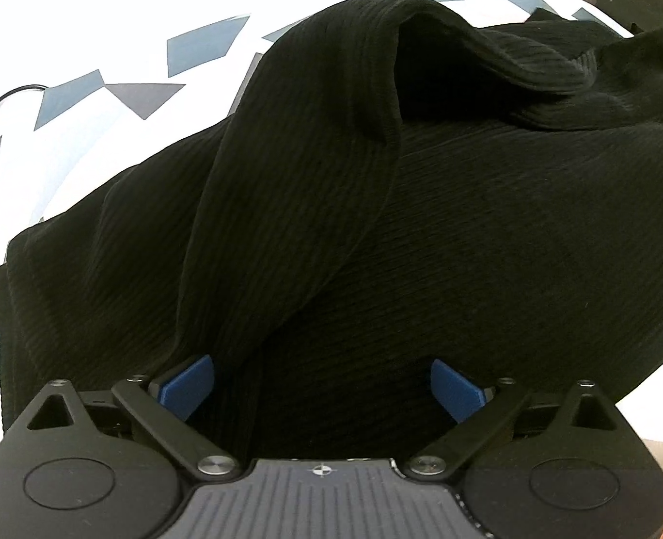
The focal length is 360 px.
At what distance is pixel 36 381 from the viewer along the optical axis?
0.448ft

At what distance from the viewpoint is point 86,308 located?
0.496ft

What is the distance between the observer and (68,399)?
72 mm

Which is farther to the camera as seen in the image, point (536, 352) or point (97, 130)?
point (97, 130)

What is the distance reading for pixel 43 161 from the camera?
27.7cm

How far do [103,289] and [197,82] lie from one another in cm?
23.4

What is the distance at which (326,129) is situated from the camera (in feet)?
0.442

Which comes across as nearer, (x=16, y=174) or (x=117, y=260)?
(x=117, y=260)

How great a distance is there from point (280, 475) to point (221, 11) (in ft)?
1.616

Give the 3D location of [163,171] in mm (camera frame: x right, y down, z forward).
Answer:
(-77, -45, 151)

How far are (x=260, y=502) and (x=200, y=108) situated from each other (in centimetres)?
29.9

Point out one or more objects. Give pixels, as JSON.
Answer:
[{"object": "black ribbed garment", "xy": [417, 205]}]

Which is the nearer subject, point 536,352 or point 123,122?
point 536,352

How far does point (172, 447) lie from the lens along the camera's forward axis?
65mm

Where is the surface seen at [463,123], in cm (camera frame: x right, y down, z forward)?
(7.5, -8.3, 18.6)

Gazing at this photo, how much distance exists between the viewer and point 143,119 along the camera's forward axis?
277 mm

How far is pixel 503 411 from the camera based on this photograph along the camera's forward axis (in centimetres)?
8.0

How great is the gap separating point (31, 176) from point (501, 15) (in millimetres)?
576
